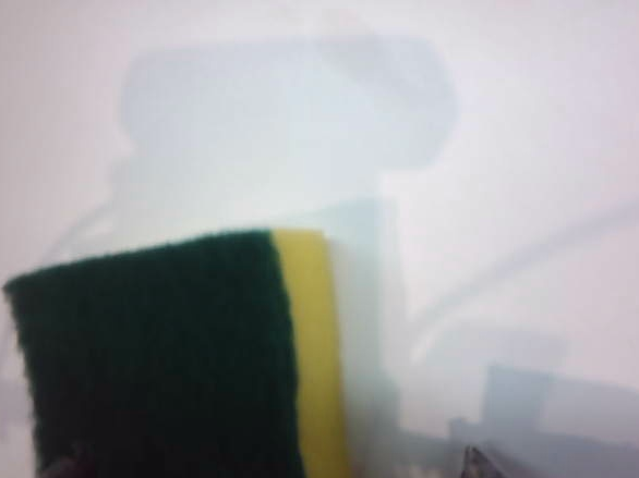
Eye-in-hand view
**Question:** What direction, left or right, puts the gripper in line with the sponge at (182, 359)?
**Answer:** Left.

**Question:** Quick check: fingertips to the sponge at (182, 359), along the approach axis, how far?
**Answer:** Approximately 0.016 m.

